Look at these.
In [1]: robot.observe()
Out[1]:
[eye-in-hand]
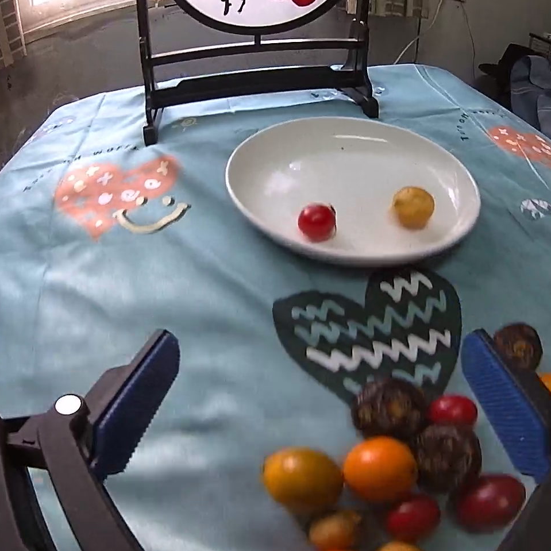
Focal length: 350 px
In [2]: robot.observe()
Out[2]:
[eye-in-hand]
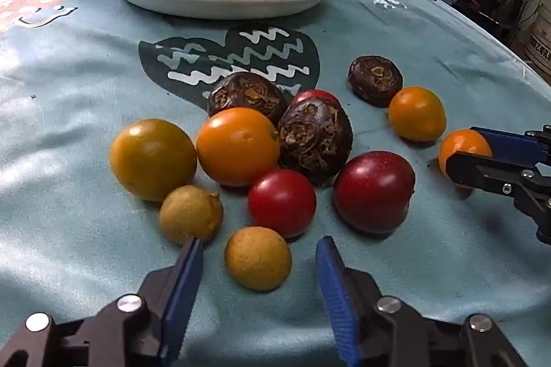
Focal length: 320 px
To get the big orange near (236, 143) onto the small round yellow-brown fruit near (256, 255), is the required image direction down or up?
down

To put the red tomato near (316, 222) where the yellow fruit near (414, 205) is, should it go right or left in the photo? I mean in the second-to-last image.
right

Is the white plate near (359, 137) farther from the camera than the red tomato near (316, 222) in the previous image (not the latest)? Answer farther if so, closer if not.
farther

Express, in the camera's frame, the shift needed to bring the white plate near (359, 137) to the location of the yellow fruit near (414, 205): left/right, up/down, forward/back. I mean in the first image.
right by 0.032 m, down by 0.098 m, back by 0.138 m

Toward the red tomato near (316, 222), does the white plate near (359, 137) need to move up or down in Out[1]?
down

